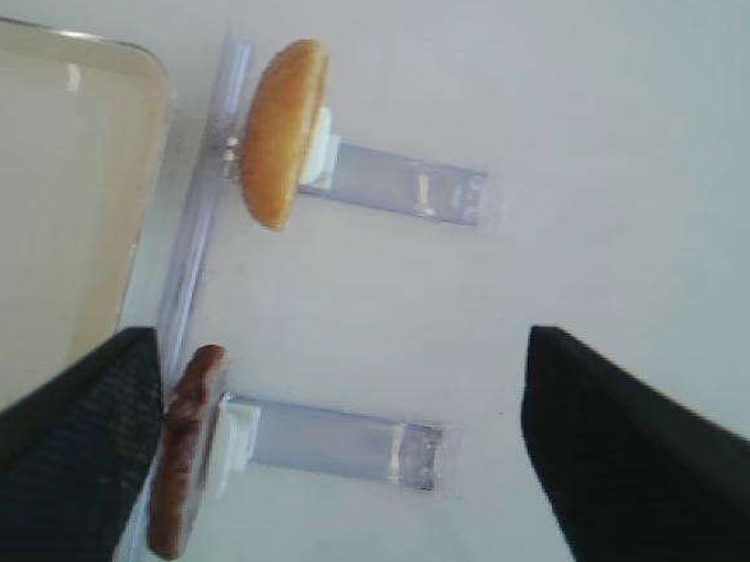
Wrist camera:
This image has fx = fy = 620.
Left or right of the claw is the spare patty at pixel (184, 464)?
Left

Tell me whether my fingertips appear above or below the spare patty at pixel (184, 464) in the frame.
Above

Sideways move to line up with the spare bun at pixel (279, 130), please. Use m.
Left by 0.026 m

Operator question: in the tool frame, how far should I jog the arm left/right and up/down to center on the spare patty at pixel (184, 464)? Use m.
Left by 0.063 m; down by 0.107 m

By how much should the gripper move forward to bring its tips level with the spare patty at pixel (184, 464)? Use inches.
Approx. 3.7 in

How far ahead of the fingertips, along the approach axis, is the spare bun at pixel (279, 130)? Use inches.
Approx. 6.2 in

